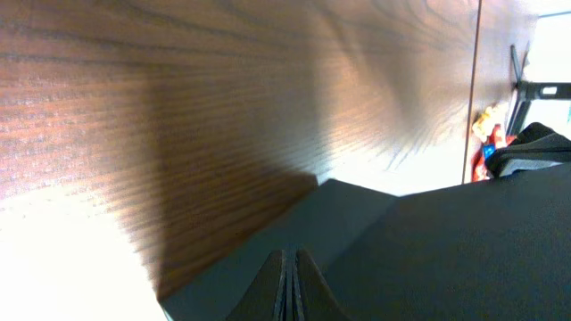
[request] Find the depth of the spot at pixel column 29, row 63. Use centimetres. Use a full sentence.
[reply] The spot at pixel column 29, row 63 is at a depth of 14.2 centimetres.
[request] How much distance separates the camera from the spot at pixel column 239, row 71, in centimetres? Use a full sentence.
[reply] Judging by eye, the spot at pixel column 239, row 71 is 23.4 centimetres from the camera.
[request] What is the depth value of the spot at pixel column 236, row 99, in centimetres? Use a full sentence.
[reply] Along the camera's viewing axis, the spot at pixel column 236, row 99 is 23.5 centimetres out.
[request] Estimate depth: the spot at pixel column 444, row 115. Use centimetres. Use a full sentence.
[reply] The range from the camera to the spot at pixel column 444, row 115 is 64.7 centimetres.
